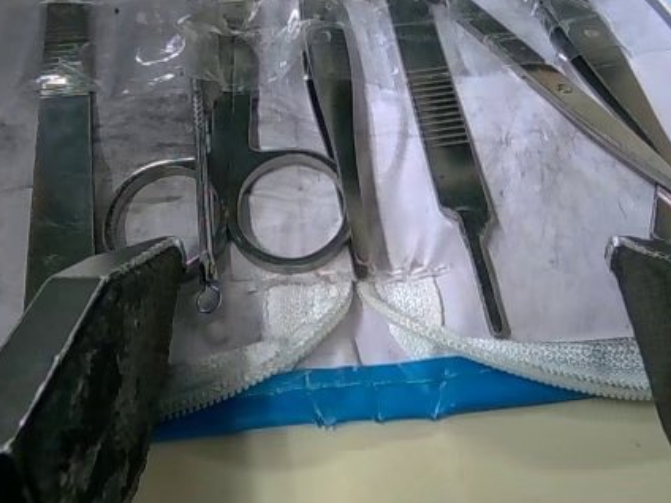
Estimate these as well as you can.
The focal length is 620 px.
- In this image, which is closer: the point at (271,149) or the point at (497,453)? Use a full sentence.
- Between the point at (497,453) and the point at (271,149), the nearer to the camera turns out to be the point at (497,453).
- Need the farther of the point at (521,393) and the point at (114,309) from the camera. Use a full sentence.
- Between the point at (521,393) and the point at (114,309), the one lying at greater depth is the point at (521,393).
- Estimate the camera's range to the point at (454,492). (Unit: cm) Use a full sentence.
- The estimated depth of the point at (454,492) from the camera is 8.5 cm.
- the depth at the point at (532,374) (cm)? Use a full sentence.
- Looking through the camera, the point at (532,374) is about 9.1 cm away.
